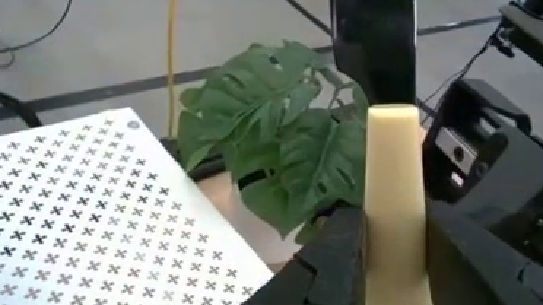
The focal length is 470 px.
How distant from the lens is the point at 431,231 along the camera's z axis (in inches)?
3.60

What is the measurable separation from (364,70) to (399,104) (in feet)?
0.033

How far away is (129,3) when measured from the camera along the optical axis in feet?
8.217

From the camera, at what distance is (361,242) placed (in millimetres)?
81

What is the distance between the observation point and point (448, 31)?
3413mm

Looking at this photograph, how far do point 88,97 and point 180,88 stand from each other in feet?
1.173

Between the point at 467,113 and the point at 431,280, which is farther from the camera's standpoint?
the point at 467,113

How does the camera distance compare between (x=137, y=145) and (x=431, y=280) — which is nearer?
(x=431, y=280)

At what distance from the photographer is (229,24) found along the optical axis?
263.6 cm

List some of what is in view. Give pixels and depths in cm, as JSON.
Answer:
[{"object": "knife", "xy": [391, 234], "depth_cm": 9.5}]

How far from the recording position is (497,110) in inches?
6.94

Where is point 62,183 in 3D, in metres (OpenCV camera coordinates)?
(-0.136, 0.020, 0.340)

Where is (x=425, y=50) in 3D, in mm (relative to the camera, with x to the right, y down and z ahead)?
(1039, -690, 3045)

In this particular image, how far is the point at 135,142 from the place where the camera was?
382 mm

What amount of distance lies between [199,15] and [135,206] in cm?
242.2

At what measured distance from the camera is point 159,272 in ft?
1.010

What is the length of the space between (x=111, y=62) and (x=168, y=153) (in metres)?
1.862

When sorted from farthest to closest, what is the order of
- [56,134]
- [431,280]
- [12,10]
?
[12,10]
[56,134]
[431,280]
